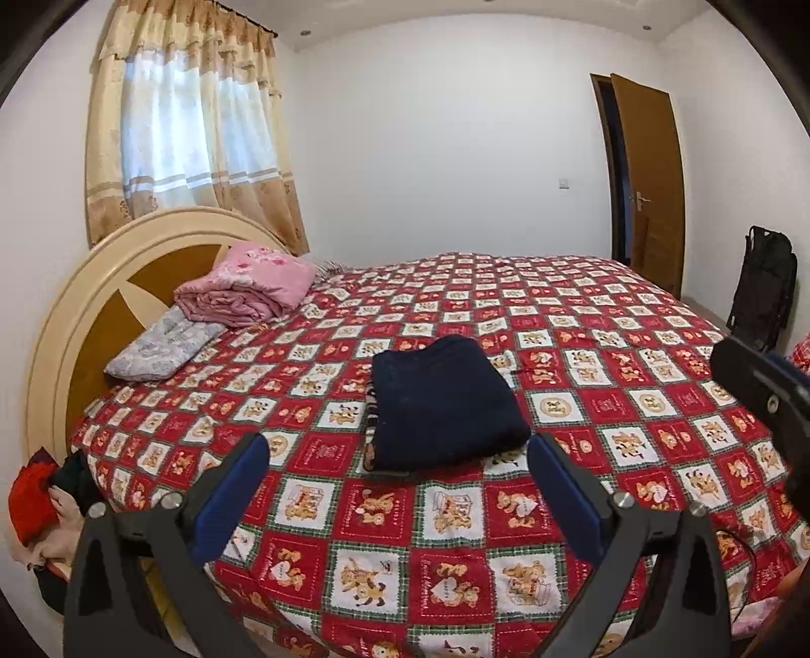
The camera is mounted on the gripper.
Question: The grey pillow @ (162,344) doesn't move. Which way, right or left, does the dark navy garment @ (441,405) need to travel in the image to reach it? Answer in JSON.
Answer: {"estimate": "left"}

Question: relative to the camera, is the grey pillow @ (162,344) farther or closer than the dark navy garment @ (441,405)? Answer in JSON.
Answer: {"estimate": "farther"}

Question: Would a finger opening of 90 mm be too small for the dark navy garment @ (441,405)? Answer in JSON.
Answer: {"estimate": true}

